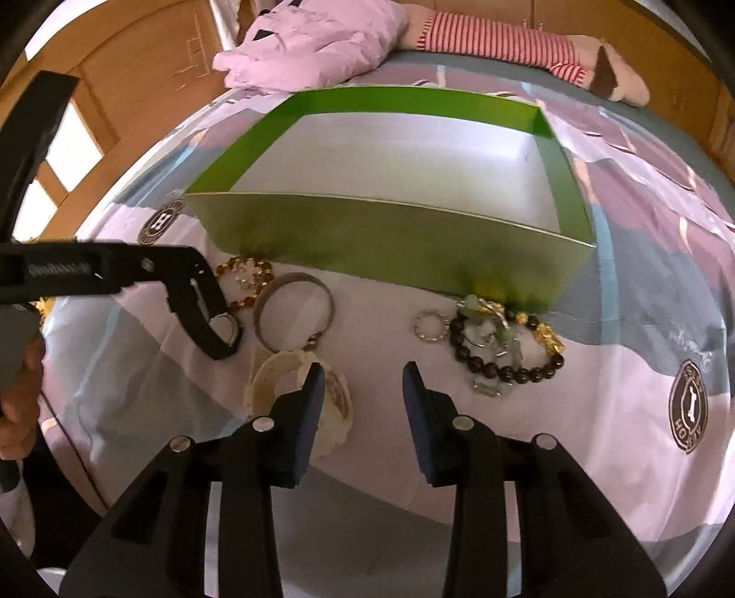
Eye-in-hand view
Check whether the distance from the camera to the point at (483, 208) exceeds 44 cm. no
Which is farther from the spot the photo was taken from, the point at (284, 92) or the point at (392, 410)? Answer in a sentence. Comparing the point at (284, 92) with the point at (392, 410), the object at greater depth is the point at (284, 92).
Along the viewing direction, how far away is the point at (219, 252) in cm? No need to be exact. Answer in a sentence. The distance between the lens and the point at (219, 252) is 24 cm.
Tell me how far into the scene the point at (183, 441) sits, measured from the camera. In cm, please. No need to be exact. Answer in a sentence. The scene depth at the point at (183, 441) is 6 cm.
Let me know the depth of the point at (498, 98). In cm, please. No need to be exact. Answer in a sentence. The image puts the point at (498, 98) at a depth of 21 cm.
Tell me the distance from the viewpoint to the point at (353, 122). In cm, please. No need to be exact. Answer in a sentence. The camera is separated from the point at (353, 122) by 29 cm.
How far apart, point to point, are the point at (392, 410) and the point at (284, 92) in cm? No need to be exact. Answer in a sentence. The real-world distance between the point at (392, 410) and the point at (284, 92) is approximately 62 cm.
